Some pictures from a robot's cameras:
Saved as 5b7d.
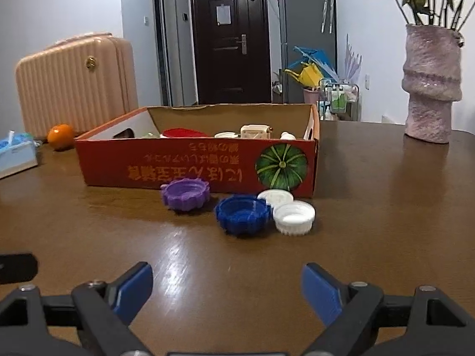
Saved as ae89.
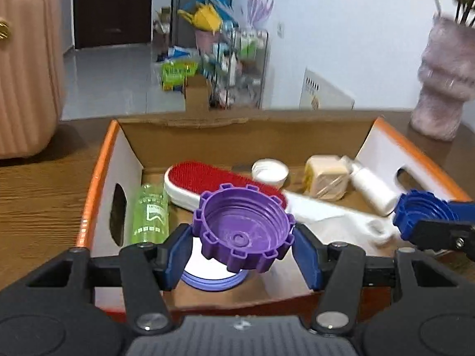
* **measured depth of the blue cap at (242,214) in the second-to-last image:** 31.1 centimeters
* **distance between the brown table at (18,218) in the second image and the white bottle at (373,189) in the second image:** 38.9 centimeters
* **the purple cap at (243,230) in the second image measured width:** 4.9 centimeters
